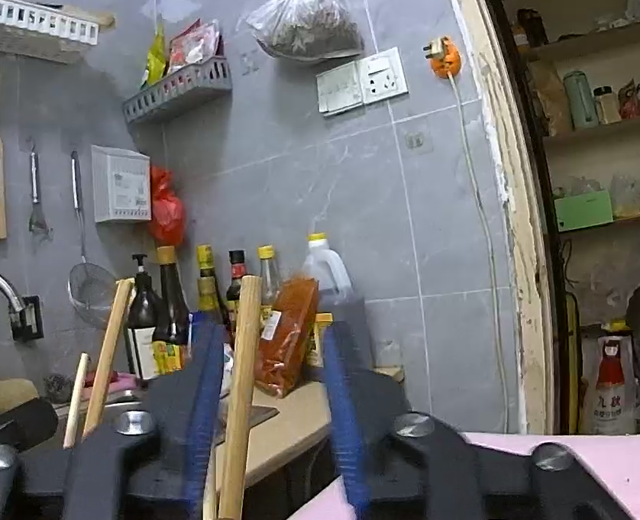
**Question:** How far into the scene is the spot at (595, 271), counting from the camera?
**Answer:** 1.699 meters, roughly.

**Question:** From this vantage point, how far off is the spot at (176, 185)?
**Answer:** About 1.071 meters from the camera.

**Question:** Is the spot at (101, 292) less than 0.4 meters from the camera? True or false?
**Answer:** False

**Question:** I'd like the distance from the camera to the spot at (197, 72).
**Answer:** Approximately 0.866 meters.

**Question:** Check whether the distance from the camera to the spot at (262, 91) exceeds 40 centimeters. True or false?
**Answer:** True

